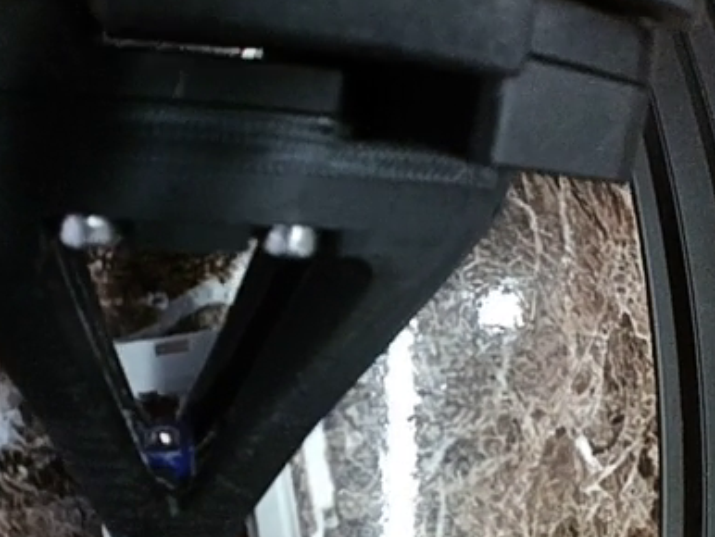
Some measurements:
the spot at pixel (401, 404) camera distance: 14.5 centimeters.
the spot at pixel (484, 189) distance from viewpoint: 6.8 centimeters.
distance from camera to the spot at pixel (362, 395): 14.3 centimeters.
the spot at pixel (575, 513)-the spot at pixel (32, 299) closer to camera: The spot at pixel (32, 299).
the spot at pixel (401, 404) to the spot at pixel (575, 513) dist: 5.6 centimeters.
